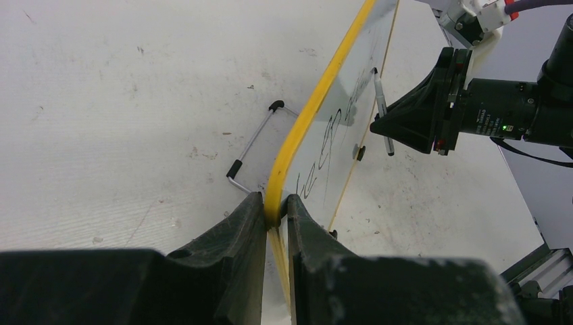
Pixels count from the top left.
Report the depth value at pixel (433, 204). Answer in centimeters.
54.9 cm

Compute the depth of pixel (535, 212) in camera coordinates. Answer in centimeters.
76.2 cm

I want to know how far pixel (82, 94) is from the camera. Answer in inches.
13.0 in

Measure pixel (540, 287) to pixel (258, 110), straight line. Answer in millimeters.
706 mm

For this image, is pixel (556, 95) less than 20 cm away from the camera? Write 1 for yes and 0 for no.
0

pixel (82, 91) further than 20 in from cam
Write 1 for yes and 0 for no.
0

